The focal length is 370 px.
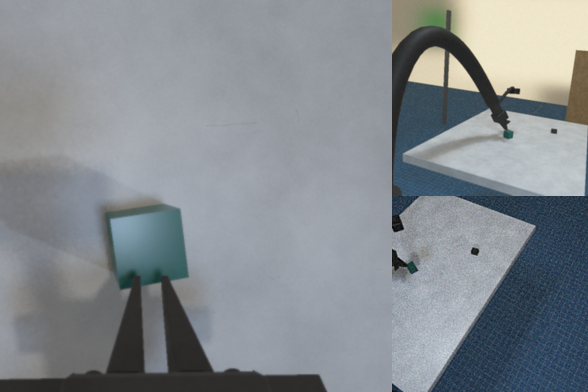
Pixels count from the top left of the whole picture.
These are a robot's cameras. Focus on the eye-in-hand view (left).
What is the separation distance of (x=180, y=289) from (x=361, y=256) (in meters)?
0.098

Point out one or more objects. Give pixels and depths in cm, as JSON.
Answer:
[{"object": "cube", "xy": [146, 244], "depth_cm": 14.3}]

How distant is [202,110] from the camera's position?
0.579 ft

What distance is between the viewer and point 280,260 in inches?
7.60

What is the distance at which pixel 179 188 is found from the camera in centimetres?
17.5

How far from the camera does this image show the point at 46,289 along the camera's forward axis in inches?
6.21

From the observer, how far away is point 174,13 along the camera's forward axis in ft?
0.558

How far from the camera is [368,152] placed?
0.205m

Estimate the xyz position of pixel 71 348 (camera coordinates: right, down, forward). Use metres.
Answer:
(-0.057, 0.070, 0.162)

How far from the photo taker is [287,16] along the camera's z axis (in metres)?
0.187

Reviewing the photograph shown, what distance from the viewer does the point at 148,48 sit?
16.7 centimetres

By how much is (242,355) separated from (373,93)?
5.82 inches

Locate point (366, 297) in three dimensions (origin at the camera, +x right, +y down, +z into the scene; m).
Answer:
(0.088, 0.053, 0.210)

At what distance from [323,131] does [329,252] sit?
0.061 metres
